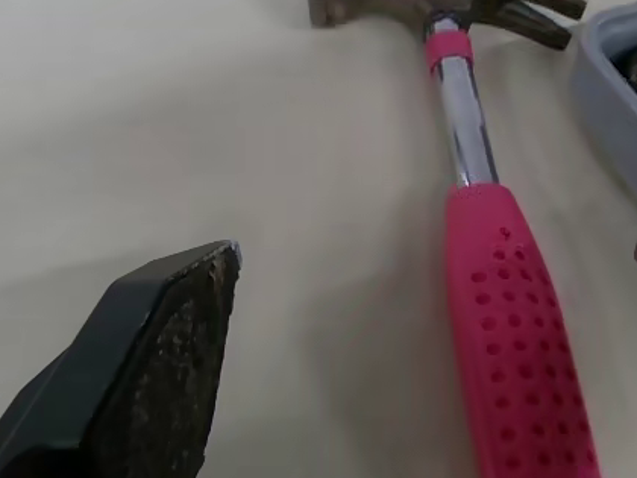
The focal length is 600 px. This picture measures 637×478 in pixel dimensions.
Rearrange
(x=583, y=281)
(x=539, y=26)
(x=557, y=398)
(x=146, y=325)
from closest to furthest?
(x=146, y=325) → (x=557, y=398) → (x=583, y=281) → (x=539, y=26)

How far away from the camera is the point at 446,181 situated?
13.3 cm

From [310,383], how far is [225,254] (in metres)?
0.029

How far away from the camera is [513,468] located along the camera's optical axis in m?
0.095

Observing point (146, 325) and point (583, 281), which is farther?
point (583, 281)

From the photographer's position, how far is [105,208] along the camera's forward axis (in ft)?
0.419

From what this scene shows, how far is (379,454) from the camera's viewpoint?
0.343 feet

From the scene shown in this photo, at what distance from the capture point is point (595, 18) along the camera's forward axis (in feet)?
0.442

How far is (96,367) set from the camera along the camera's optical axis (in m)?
0.064

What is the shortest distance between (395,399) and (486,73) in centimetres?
8.9

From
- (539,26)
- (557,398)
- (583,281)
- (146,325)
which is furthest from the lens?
(539,26)

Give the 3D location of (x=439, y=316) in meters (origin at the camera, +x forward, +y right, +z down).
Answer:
(0.117, 0.024, 0.015)

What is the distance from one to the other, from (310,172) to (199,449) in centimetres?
6.7

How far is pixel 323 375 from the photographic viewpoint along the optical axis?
4.35 inches

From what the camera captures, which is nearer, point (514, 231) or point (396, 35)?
point (514, 231)

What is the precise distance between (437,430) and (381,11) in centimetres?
10.8

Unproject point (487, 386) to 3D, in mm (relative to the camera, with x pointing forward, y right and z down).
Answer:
(101, 29, 25)

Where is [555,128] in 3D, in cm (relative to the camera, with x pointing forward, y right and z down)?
(14.1, 5.9, -2.7)

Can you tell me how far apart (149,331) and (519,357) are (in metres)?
0.064

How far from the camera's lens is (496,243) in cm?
11.4

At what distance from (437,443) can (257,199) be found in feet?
0.200

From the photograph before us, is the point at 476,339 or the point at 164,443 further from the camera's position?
the point at 476,339

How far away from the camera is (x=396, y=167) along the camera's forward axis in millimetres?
134
